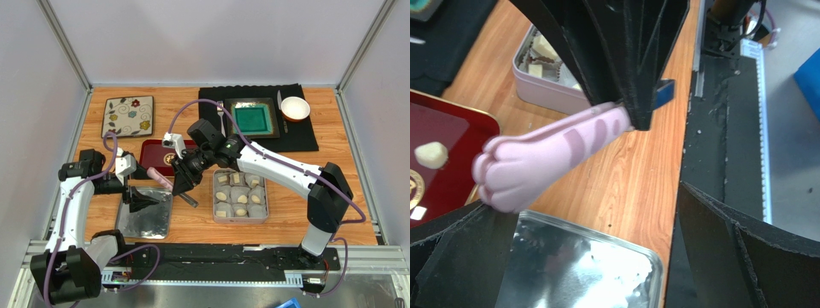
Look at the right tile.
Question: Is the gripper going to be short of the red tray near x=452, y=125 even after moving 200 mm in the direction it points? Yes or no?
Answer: No.

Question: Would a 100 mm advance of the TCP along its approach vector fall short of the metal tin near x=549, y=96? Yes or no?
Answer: Yes.

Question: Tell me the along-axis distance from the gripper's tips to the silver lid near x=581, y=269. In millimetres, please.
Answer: 17 mm.

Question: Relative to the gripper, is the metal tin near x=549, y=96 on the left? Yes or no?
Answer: Yes.

